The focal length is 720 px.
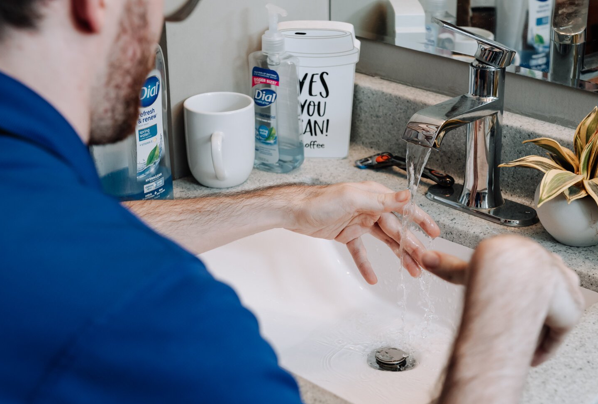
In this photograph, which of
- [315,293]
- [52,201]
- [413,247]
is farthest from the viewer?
[315,293]

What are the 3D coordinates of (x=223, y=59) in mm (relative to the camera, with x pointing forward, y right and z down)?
(1141, -119, -227)

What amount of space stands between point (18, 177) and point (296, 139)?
0.82 meters

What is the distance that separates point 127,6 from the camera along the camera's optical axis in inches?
17.5

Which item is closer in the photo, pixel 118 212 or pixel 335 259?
pixel 118 212

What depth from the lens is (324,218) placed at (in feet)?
2.91

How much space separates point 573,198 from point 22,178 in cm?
69

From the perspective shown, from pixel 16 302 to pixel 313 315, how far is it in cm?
71

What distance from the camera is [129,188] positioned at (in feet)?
3.35

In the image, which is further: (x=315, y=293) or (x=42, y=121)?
(x=315, y=293)

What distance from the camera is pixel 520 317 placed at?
501 mm

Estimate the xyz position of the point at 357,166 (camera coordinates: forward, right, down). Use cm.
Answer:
(119, 10, -6)

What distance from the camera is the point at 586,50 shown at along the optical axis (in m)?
1.00

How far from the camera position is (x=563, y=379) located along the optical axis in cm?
67

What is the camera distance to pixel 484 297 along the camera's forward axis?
0.50 metres

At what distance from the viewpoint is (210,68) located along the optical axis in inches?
44.4

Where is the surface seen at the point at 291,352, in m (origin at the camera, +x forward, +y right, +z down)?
(0.95, -0.01, 0.20)

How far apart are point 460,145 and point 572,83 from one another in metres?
0.19

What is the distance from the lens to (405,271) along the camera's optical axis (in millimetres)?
1031

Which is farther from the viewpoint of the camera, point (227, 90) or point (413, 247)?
point (227, 90)

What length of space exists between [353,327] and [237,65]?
0.46 metres

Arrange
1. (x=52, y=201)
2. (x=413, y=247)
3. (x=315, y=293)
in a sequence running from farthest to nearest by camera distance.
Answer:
(x=315, y=293)
(x=413, y=247)
(x=52, y=201)

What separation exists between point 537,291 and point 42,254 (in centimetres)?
34
